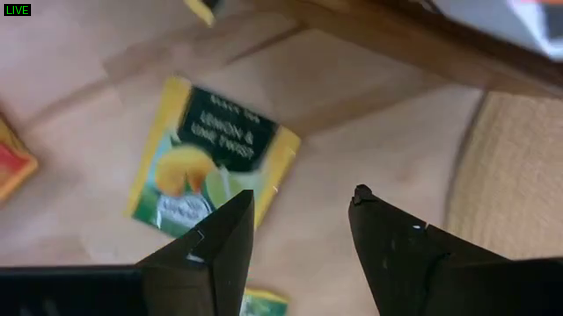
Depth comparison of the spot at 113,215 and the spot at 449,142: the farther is the spot at 113,215.
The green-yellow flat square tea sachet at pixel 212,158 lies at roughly 13.5cm from the camera.
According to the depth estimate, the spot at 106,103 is 13.4cm from the camera.
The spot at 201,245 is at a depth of 6.4cm.
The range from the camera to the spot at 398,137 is 13.1cm.
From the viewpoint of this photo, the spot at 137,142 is 13.9cm away.
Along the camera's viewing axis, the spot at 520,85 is 11.6cm out.
